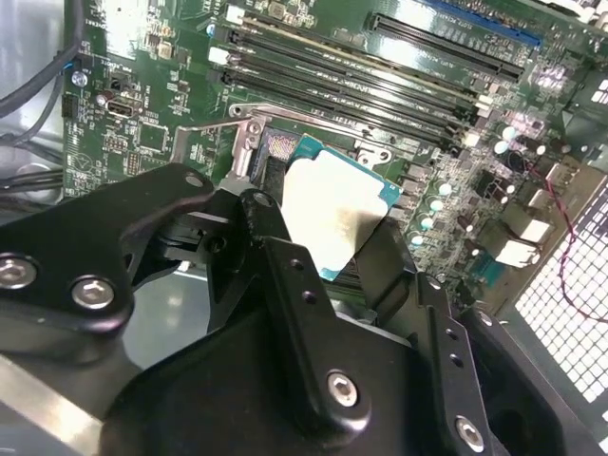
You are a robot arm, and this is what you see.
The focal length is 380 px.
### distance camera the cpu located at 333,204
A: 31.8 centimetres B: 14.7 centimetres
B

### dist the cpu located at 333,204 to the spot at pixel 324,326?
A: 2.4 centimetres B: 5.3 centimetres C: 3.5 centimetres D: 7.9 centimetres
D

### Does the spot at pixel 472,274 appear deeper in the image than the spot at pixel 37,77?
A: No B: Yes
B

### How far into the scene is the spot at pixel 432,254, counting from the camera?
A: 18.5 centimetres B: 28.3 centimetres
B

